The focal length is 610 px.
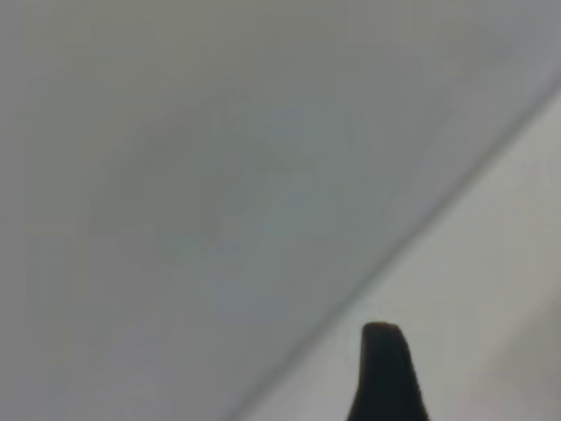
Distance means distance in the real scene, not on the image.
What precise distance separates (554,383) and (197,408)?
15.12 inches

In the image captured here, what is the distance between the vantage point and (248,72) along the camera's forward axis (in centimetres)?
47.7

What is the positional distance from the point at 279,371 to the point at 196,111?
16.04 inches

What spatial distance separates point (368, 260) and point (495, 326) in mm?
161

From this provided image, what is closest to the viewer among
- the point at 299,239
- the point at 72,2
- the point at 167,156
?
the point at 72,2

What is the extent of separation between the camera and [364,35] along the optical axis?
52.6 cm

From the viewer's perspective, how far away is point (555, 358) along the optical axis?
618 millimetres

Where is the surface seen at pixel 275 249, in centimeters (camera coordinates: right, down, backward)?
(-0.5, 4.0, -62.9)

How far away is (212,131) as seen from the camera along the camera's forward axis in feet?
1.610

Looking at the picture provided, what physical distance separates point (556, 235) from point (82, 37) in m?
0.532

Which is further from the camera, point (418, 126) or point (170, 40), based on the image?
point (418, 126)

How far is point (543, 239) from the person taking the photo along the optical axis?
682mm

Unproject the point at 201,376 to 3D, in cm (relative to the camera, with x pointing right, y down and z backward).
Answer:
(-8.7, 18.4, -67.6)

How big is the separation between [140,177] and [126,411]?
0.940ft

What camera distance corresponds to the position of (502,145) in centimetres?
75.9

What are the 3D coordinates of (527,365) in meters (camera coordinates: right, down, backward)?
(0.253, 0.159, -0.627)

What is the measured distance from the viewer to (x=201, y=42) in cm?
43.6

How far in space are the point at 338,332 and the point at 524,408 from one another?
0.228 m

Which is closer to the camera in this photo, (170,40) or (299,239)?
(170,40)

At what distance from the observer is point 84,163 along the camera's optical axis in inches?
17.36

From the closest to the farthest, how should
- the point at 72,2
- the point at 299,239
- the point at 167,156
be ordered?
the point at 72,2
the point at 167,156
the point at 299,239

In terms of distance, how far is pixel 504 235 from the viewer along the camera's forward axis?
0.706 metres

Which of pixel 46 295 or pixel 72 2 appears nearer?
pixel 72 2
